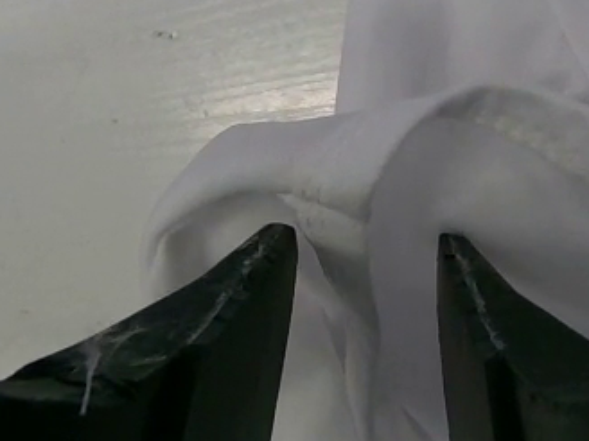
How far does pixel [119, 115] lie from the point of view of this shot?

24.4 centimeters

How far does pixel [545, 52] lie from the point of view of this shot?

18.7 centimeters

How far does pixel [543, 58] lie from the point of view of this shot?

18.8 centimeters

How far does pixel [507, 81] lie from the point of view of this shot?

19.2 centimeters

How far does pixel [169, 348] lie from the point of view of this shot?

8.8 centimeters

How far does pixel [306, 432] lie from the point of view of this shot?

21.8 centimeters

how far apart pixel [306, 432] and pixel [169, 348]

14.0 centimeters

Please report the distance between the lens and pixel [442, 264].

12.7 centimeters

